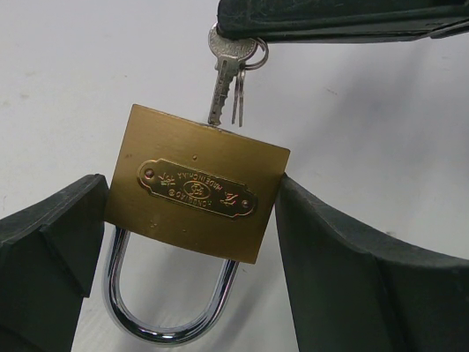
the silver key at x=231, y=52 depth (from camera): 13 cm.
width of the brass padlock at x=194, y=188 in scene: 6 cm.
distance camera to the brass padlock at x=194, y=188: 13 cm.
